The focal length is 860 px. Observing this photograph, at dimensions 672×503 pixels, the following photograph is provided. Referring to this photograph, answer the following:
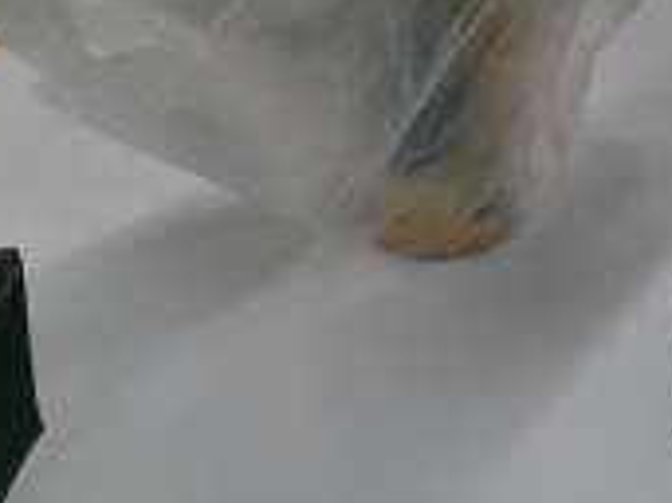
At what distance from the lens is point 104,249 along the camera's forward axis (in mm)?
293

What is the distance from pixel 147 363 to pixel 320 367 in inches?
1.95

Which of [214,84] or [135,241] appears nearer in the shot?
[214,84]

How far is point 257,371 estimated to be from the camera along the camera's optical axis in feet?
0.795

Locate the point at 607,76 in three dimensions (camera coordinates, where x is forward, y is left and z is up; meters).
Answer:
(0.455, -0.141, 0.092)

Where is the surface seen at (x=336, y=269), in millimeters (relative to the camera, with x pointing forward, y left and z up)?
(288, 1, -6)

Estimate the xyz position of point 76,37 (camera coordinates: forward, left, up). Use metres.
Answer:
(0.202, 0.063, 0.052)

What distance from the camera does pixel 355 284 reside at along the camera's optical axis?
0.923ft

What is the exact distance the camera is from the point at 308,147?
0.220 meters

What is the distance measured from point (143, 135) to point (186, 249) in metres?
0.087

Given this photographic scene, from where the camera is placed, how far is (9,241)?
298 millimetres

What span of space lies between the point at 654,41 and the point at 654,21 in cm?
4.2

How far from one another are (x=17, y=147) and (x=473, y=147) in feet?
0.676

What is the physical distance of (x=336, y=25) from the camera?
8.27 inches

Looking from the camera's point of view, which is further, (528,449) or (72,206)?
(72,206)

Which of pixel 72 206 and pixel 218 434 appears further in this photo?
pixel 72 206

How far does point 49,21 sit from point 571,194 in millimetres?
216

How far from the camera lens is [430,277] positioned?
28.6 cm

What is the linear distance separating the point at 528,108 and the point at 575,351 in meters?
0.074

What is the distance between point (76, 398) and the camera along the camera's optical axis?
0.753 feet

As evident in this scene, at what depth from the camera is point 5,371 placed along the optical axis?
8.7 cm
